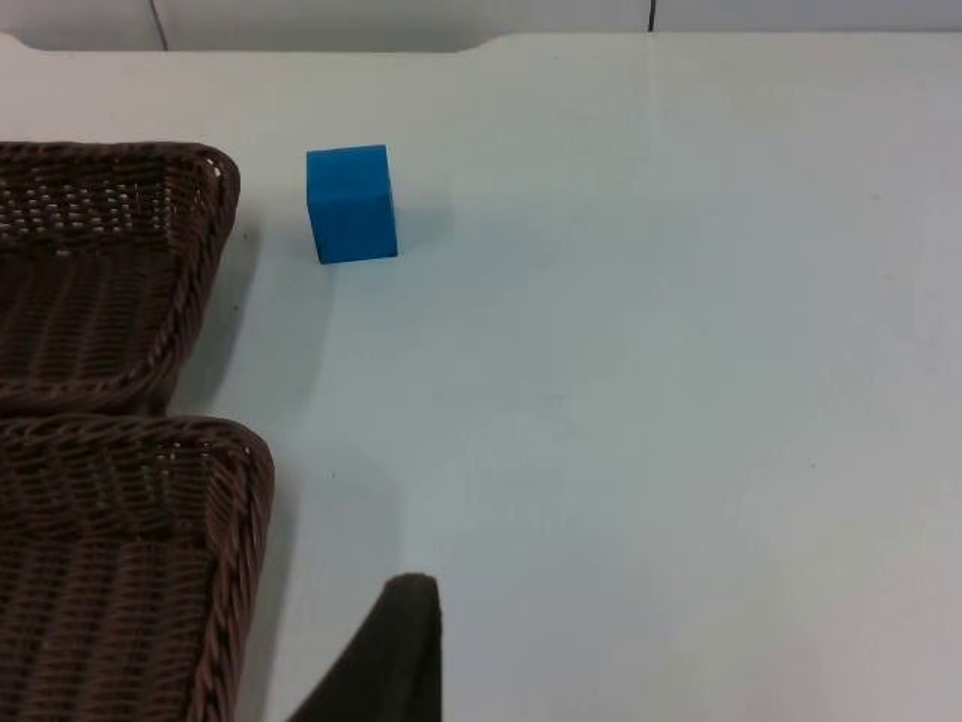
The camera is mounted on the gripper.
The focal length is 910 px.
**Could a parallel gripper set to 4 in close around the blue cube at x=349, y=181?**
yes

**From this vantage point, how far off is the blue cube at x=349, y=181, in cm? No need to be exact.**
Roughly 54 cm from the viewpoint.

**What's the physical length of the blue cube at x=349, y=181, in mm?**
It's about 68 mm long.

